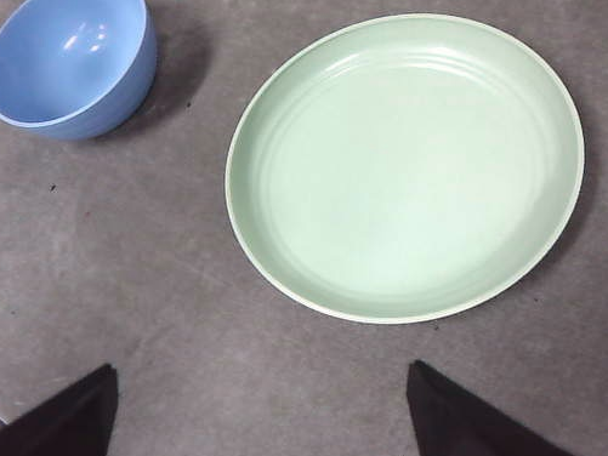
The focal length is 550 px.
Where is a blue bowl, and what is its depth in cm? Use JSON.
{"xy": [70, 62], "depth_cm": 44.3}
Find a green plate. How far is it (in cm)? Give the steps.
Location: (404, 169)
Endpoints: (227, 169), (581, 169)
Apparent size = 581 - 227 = 354 px
True size: about 19.7 cm
Depth = focal length * true size / apparent size = 550 * 19.7 / 354 = 30.6 cm
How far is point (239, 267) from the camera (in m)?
0.347
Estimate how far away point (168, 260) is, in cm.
36.4
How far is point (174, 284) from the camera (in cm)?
35.6
